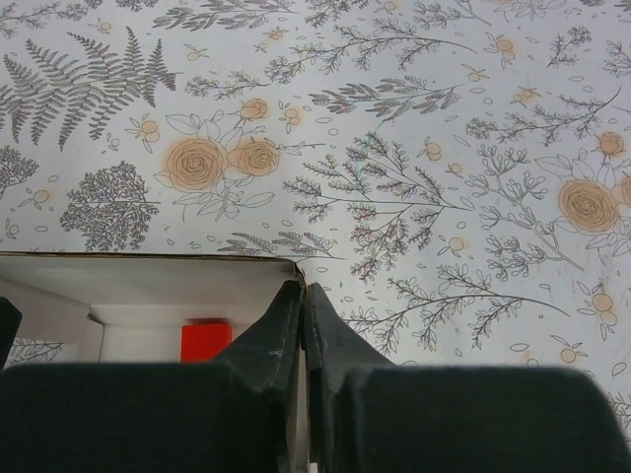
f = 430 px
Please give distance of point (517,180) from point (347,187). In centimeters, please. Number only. 11.5
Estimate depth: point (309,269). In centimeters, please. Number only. 25.9
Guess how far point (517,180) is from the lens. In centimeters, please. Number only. 29.0
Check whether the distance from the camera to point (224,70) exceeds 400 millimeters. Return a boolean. false
